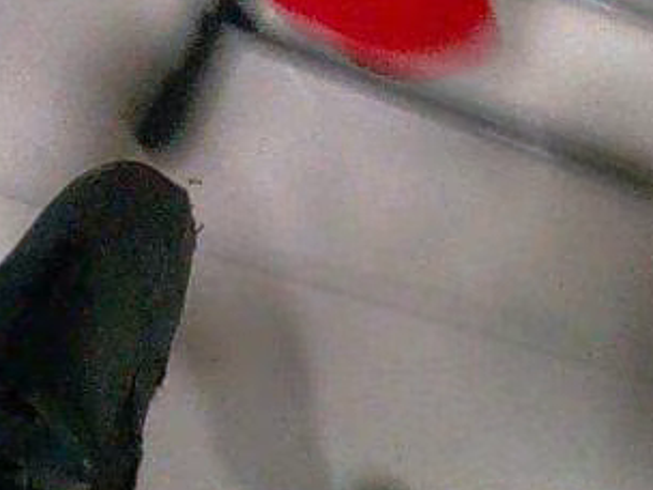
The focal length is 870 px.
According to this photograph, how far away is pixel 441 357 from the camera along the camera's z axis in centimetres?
63.6

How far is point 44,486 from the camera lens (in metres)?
0.070

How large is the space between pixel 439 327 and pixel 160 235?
0.560 metres

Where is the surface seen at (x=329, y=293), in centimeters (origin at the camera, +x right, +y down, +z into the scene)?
(0.3, 3.5, 65.5)

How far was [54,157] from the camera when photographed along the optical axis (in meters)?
0.701

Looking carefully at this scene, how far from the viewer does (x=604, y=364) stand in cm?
61.8

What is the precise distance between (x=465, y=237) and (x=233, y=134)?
19.9 cm

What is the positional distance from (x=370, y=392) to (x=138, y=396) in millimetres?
565

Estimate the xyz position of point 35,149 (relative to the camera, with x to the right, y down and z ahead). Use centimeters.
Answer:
(-22.9, -7.7, 70.5)

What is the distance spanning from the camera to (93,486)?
0.075 meters

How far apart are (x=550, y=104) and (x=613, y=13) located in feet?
0.315

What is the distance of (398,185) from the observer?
663mm

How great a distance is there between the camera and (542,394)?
2.040 feet

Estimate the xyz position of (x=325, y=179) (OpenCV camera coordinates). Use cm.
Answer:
(-0.1, -5.1, 67.1)

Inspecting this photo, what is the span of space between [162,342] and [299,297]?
0.564 meters

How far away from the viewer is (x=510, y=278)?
63.8 cm

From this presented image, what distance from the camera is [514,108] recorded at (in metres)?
0.661
